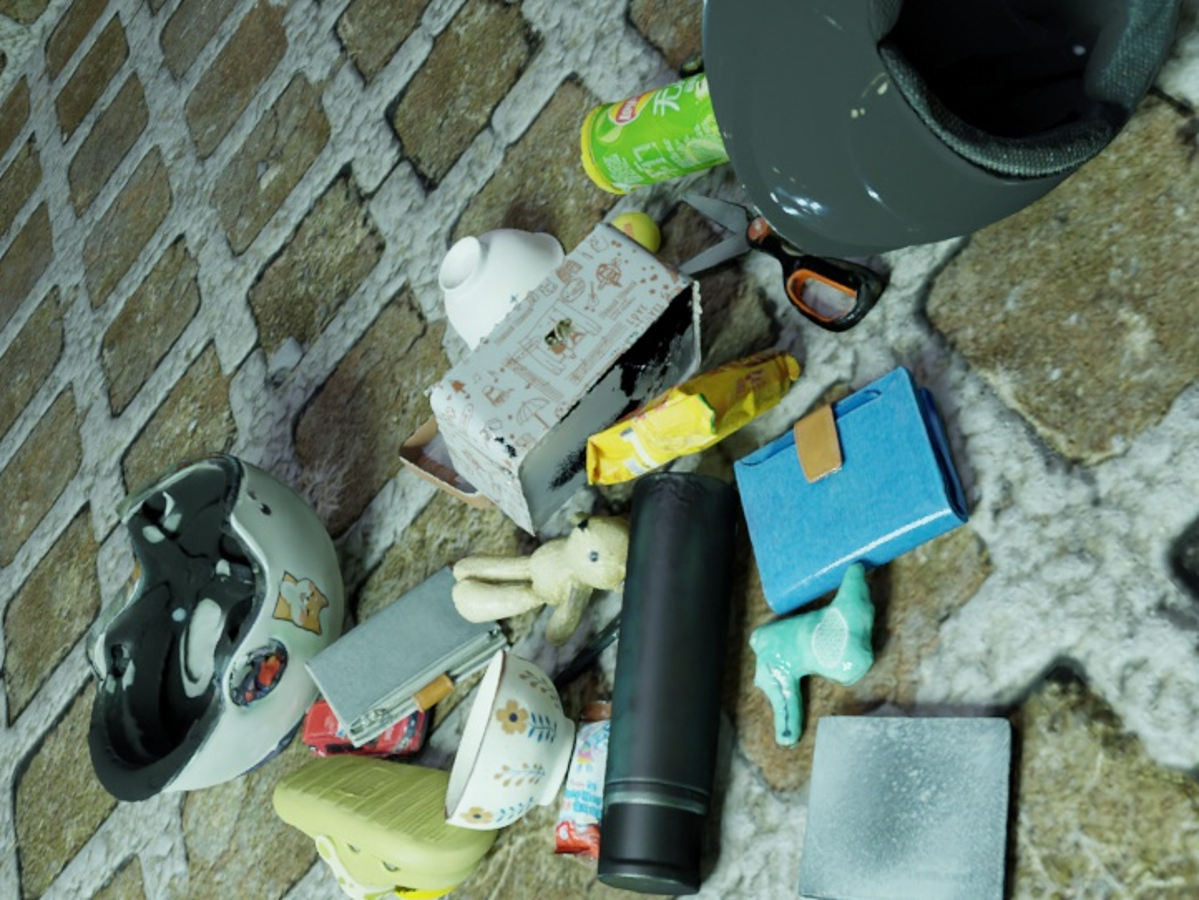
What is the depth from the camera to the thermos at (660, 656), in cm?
92.1
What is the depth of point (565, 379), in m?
0.99
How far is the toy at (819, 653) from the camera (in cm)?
86.5
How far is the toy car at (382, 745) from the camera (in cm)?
113.5
